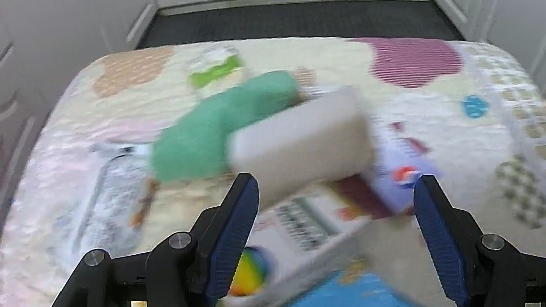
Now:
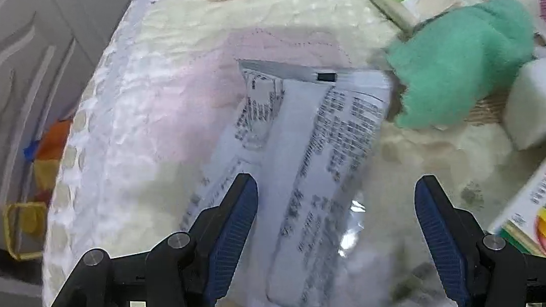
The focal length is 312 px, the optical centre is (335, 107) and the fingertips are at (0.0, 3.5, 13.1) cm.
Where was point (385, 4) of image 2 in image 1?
[195, 92]
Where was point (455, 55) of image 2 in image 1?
[189, 127]
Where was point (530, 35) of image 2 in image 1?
[276, 103]
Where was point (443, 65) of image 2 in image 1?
[180, 137]
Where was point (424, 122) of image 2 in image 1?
[176, 180]
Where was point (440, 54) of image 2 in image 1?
[180, 128]
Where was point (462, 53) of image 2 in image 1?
[196, 127]
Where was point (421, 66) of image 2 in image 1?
[165, 140]
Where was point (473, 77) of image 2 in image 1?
[205, 143]
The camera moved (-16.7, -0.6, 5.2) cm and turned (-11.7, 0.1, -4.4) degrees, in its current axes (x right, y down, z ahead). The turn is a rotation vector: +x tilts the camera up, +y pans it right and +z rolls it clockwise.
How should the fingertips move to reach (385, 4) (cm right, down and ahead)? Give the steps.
In image 1: (195, 92)
Lens distortion: too large to triangulate
Estimated depth ≈ 21.4 cm
Right of the camera ≈ 3.6 cm
Down from the camera ≈ -7.4 cm
From the fingertips = (right, down, depth) − fingertips = (3.6, -7.4, 21.4) − (0.0, 3.5, 13.1) = (3.6, -10.9, 8.3) cm
If I closed now, would that point be between the fingertips? no
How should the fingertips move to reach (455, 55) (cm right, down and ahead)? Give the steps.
In image 1: (189, 127)
Lens distortion: too large to triangulate
Estimated depth ≈ 15.4 cm
Right of the camera ≈ 6.3 cm
Down from the camera ≈ -2.7 cm
From the fingertips = (right, down, depth) − fingertips = (6.3, -2.7, 15.4) − (0.0, 3.5, 13.1) = (6.3, -6.2, 2.3) cm
If I closed now, would that point be between the fingertips? no
